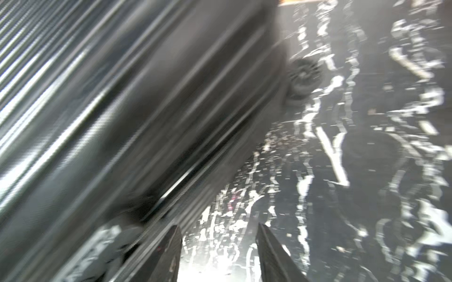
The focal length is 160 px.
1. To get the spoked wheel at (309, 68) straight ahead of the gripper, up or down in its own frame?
up
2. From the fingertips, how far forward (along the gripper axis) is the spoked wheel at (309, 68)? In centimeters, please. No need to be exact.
approximately 23 centimeters
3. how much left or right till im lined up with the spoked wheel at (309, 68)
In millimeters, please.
151 millimeters right
